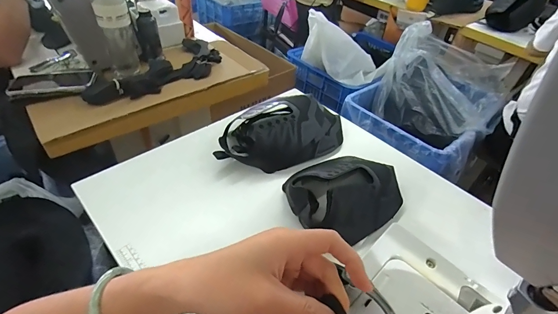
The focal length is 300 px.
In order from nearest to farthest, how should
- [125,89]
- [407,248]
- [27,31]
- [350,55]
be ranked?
[407,248]
[125,89]
[27,31]
[350,55]

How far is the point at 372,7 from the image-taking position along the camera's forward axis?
5.289ft

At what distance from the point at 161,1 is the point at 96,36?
27.3cm

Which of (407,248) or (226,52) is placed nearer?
(407,248)

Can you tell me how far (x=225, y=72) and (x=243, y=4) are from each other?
1193mm

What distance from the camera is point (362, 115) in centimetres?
108.8

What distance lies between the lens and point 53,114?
59.5cm

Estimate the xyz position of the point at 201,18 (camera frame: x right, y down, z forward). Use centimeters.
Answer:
(-48.8, -87.5, 192.6)

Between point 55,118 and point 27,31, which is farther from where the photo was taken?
point 27,31

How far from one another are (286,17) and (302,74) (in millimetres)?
328

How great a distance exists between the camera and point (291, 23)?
4.861 feet

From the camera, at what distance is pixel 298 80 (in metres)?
1.389

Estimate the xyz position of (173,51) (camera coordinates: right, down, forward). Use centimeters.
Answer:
(-29.3, -29.3, 84.5)

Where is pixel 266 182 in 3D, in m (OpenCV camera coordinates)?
(-0.022, 0.047, 0.554)

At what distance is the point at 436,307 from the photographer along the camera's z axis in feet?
1.273

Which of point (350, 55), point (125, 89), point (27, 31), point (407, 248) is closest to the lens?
point (407, 248)

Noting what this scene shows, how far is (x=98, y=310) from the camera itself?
23.0cm

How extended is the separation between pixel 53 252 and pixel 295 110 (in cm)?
53.2

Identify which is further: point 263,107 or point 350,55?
point 350,55

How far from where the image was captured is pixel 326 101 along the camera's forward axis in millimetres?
1319

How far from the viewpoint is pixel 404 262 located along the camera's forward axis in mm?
430

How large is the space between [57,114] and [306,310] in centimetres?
62.1

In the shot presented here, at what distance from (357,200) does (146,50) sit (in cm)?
66.3
